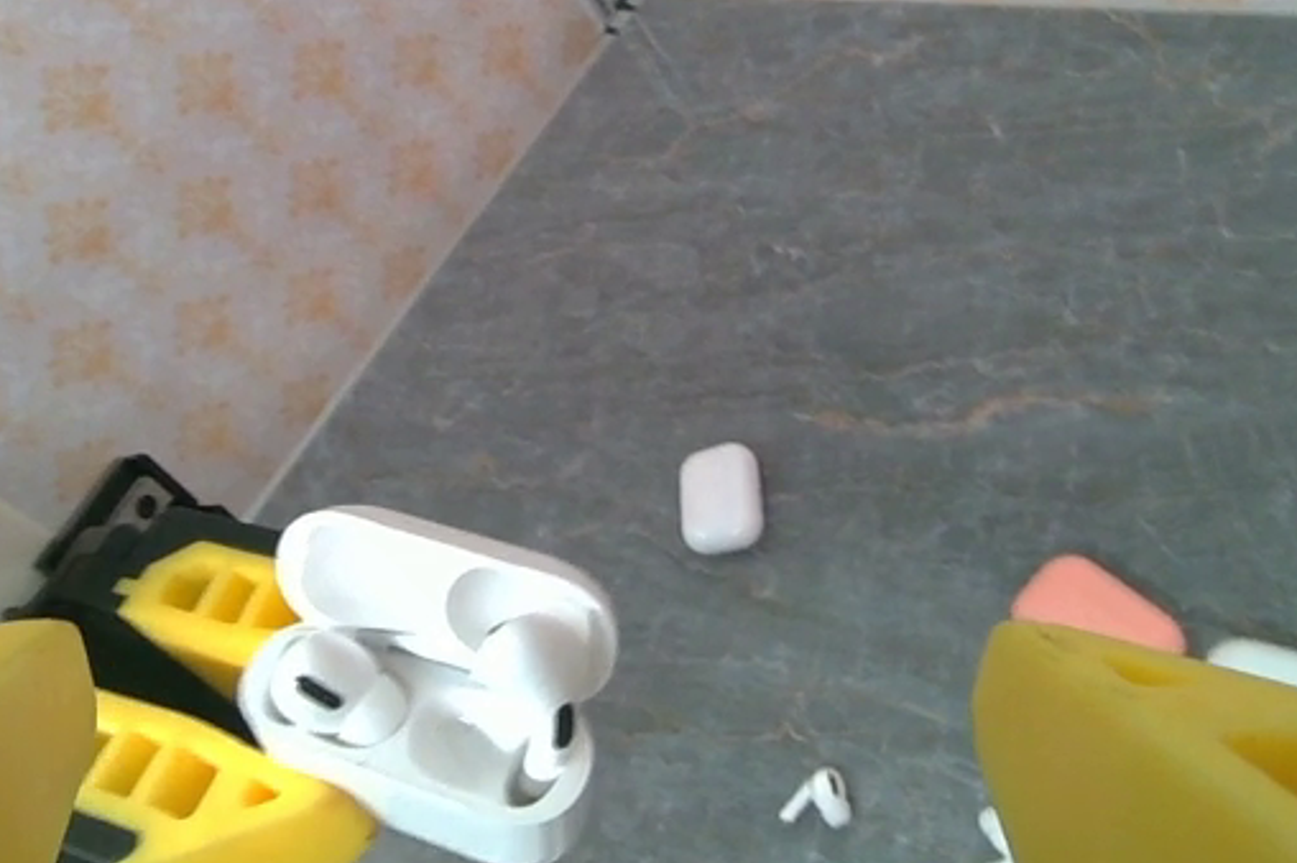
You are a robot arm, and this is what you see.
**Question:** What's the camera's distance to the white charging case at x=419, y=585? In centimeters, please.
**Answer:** 16.5 centimeters

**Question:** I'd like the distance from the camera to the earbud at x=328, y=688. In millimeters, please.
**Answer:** 156 millimeters

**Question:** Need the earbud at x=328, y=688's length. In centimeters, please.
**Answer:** 2.2 centimeters

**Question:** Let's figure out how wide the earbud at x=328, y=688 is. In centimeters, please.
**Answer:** 1.5 centimeters

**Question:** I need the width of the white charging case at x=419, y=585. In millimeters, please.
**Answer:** 57 millimeters

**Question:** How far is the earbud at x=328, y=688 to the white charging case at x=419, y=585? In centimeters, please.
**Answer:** 2.1 centimeters

